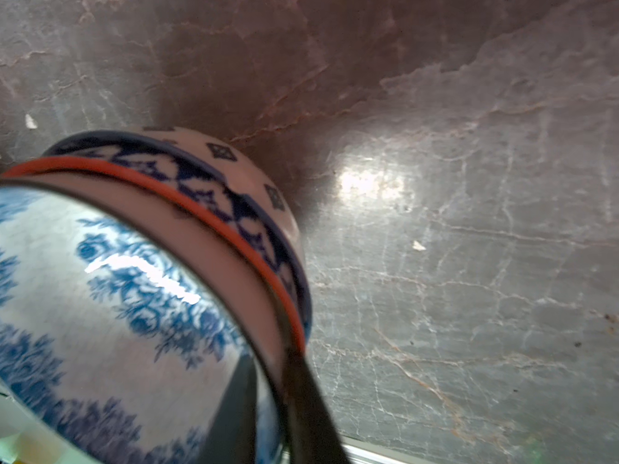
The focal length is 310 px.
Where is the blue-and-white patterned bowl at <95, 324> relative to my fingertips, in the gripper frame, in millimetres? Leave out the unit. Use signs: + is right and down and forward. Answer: [-76, 21, 35]
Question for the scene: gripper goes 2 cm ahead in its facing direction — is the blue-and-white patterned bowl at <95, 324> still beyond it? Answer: yep
